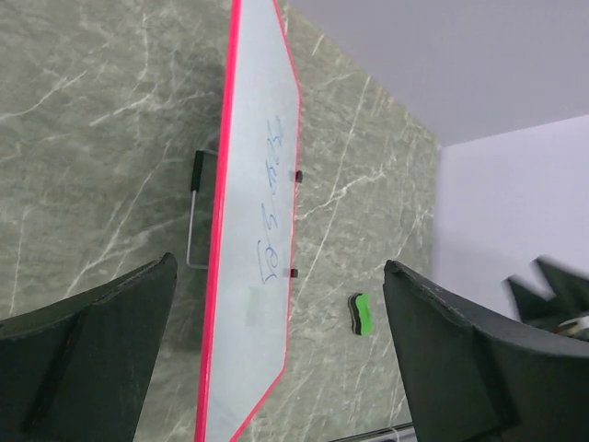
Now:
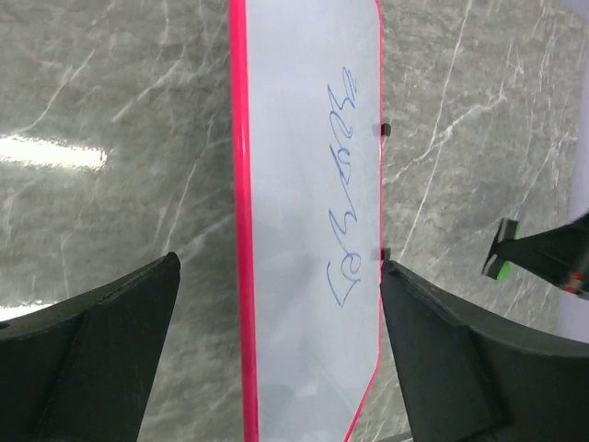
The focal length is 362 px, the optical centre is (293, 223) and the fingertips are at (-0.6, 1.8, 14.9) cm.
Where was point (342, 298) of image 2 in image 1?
[265, 277]
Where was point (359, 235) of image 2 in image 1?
[277, 241]
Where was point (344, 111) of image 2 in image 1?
[275, 144]
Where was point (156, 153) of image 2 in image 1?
[121, 157]
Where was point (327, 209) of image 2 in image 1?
[261, 201]
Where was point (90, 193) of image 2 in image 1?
[59, 177]
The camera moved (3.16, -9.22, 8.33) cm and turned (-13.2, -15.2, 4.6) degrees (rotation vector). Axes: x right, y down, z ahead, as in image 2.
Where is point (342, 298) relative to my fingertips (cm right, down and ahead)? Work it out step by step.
Match in image 1: (265, 277)
Lens distortion: small
With the camera's turn undone = (265, 277) rotated by (13.2, 15.2, -4.6) degrees = (363, 191)
Disparity in y = 191 − 298 = -107 px
Pixels from centre = 191 − 223 = -32 px
Depth = (focal length × move down − pixels from centre × move ahead) ÷ disparity = (362 × (-9.22) − (-32) × 8.33) ÷ (-107) = (-3337.64 − (-266.56)) ÷ (-107) = -3071.08 ÷ (-107) = 28.7 cm
Right of the camera = (x − centre x) × depth ÷ focal length = (342 − 293) × 28.7 ÷ 362 = 3.9 cm
Down from the camera = (y − centre y) × depth ÷ focal length = (298 − 223) × 28.7 ÷ 362 = 5.9 cm
Offset = (right, down, depth) − fingertips = (3.9, 5.9, 28.7) − (-0.6, 1.8, 14.9) = (4.5, 4.1, 13.8) cm
Is that point where the fingertips would close? no
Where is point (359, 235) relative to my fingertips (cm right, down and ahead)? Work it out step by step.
Match in image 1: (277, 241)
Lens distortion: small
With the camera's turn undone = (277, 241) rotated by (13.2, 15.2, -4.6) degrees = (373, 153)
Disparity in y = 153 − 235 = -82 px
Pixels from centre = 153 − 223 = -70 px
Depth = (focal length × move down − pixels from centre × move ahead) ÷ disparity = (362 × (-9.22) − (-70) × 8.33) ÷ (-82) = (-3337.64 − (-583.1)) ÷ (-82) = -2754.54 ÷ (-82) = 33.6 cm
Right of the camera = (x − centre x) × depth ÷ focal length = (359 − 293) × 33.6 ÷ 362 = 6.1 cm
Down from the camera = (y − centre y) × depth ÷ focal length = (235 − 223) × 33.6 ÷ 362 = 1.1 cm
Offset = (right, down, depth) − fingertips = (6.1, 1.1, 33.6) − (-0.6, 1.8, 14.9) = (6.7, -0.7, 18.7) cm
Is that point where the fingertips would close? no
